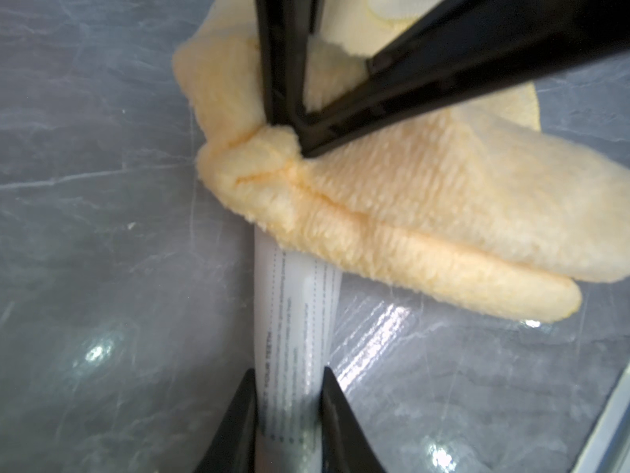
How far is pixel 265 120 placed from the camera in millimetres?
72

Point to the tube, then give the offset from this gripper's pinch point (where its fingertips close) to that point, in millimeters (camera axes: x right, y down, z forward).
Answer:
(297,311), offset (2, -27, -11)

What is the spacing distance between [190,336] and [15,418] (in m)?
0.060

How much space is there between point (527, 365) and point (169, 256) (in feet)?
0.546

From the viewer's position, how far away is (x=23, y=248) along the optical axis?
8.8 centimetres

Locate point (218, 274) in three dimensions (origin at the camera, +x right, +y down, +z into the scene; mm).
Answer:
(-39, 14, 104)

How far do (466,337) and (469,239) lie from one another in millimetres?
76

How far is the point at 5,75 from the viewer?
0.311ft

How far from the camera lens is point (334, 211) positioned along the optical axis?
0.076 meters

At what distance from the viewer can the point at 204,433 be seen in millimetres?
94

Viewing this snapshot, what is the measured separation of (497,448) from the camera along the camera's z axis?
0.122m

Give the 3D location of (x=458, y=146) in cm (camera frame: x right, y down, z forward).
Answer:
(3.3, -2.0, 6.5)

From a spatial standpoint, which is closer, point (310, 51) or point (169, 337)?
point (310, 51)

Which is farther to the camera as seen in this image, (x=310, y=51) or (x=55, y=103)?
(x=55, y=103)

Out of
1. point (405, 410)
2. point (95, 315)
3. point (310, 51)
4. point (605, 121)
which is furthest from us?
point (605, 121)

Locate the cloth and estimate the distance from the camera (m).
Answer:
(431, 205), 0.067 m

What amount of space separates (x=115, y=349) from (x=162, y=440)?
0.114 ft

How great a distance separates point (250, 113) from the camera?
2.77 inches

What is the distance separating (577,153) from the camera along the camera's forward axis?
83 millimetres
